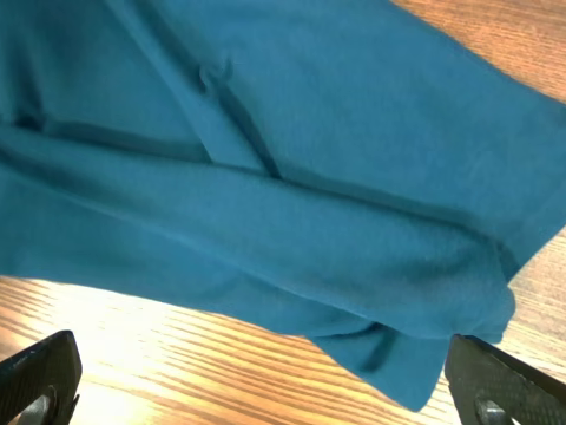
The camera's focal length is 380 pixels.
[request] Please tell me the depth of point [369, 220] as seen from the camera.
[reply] 268 mm
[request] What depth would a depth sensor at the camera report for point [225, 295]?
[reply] 304 mm
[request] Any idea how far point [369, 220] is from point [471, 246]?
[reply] 67 mm
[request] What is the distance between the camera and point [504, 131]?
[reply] 261 mm
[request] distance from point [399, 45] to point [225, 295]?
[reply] 223 mm
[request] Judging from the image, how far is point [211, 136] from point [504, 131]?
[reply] 200 mm
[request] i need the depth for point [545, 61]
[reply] 251 mm
